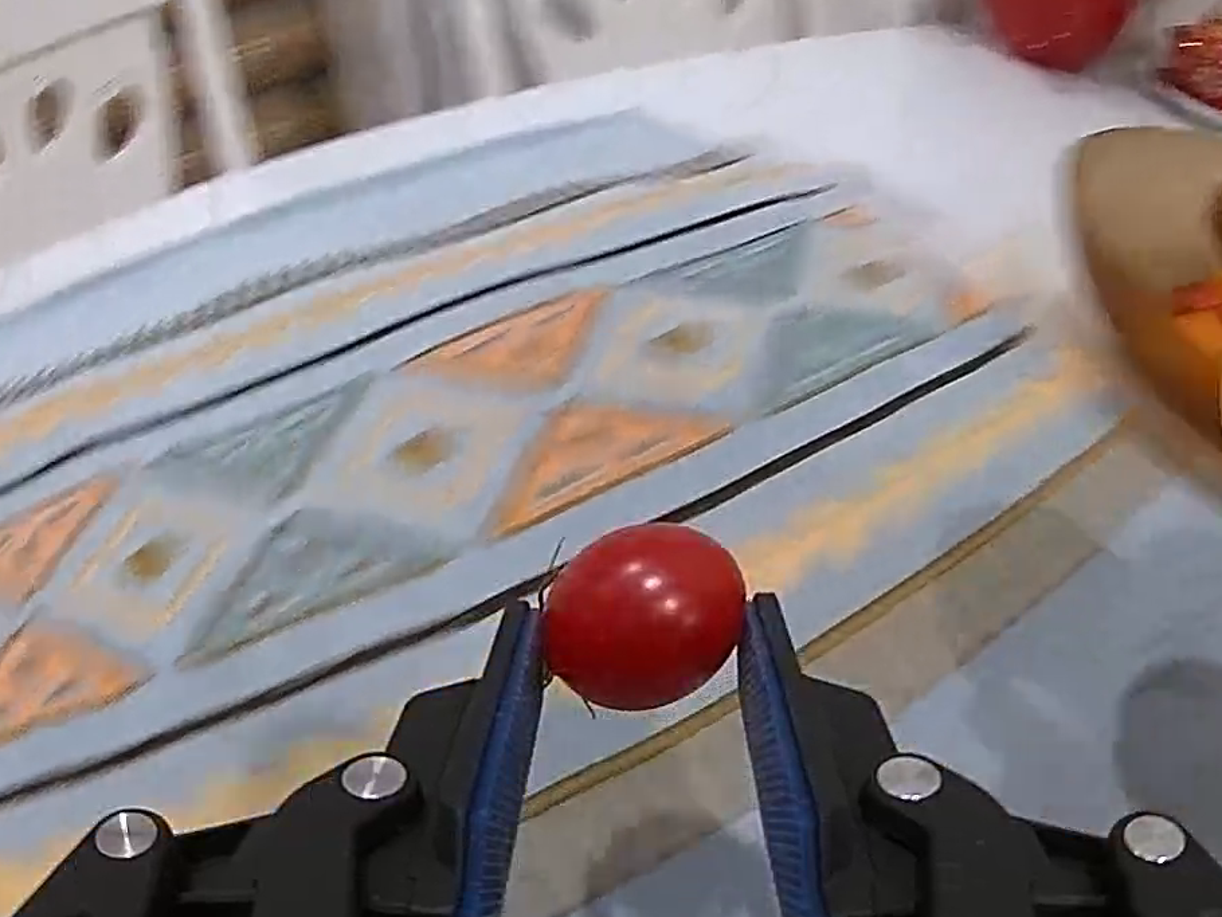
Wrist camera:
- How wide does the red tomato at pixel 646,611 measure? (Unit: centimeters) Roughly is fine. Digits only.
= 3
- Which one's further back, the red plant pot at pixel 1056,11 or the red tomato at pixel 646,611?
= red plant pot
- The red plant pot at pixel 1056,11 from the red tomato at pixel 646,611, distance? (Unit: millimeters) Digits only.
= 723
